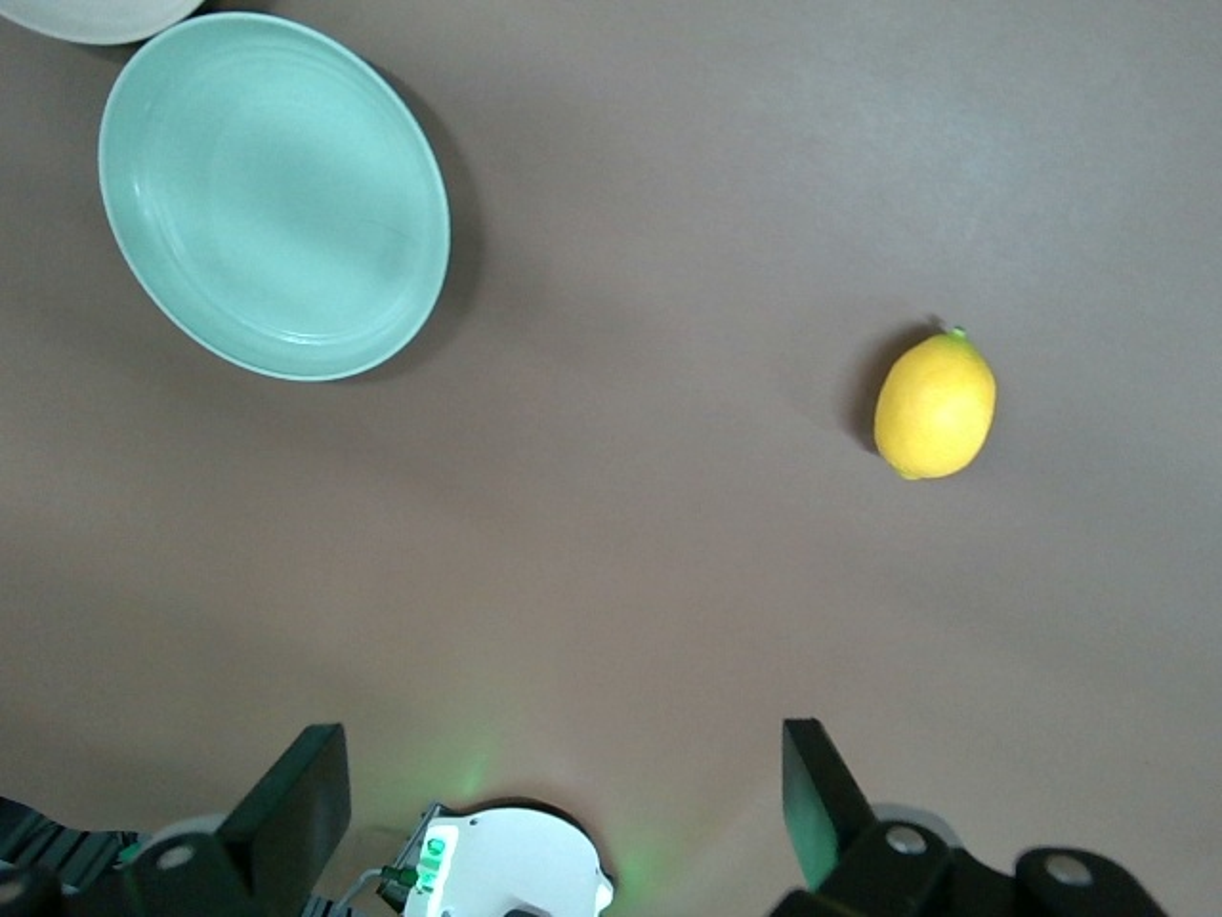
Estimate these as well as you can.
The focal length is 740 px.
Input: Which one could be packed into the other's tight-fitting case, the blue plate located at (273, 191) or the lemon located at (940, 390)?
Output: The lemon.
Input: Which of the blue plate located at (273, 191) or the lemon located at (940, 390) would a compact lightbox less easily hold for photographing?
Output: The blue plate.
